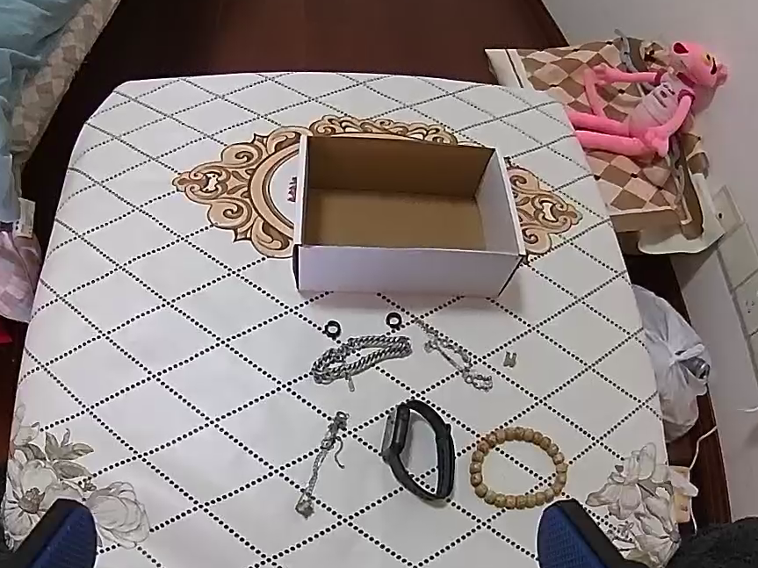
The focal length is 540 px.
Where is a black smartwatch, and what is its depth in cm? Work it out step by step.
Position in the image: (399, 425)
Endpoints: (417, 399), (417, 496)
Size in the image = 496 - 399 = 97 px
Actual size ≈ 7.5 cm
Depth = focal length * actual size / size in the image = 540 * 7.5 / 97 = 41.8 cm
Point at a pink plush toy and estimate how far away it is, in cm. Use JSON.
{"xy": [667, 104], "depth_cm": 75.4}
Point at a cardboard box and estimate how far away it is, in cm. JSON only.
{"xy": [389, 215], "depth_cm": 49.9}
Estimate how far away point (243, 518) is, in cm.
38.5
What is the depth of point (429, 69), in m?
1.28
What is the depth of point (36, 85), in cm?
60.2
